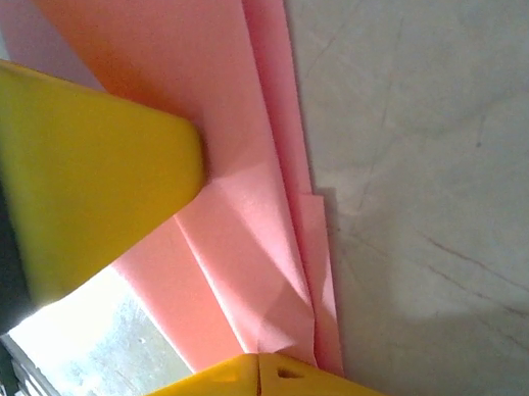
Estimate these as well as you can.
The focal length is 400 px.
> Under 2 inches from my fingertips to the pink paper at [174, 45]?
No
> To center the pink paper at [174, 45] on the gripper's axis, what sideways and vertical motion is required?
Left: 0.7 inches; up: 2.7 inches
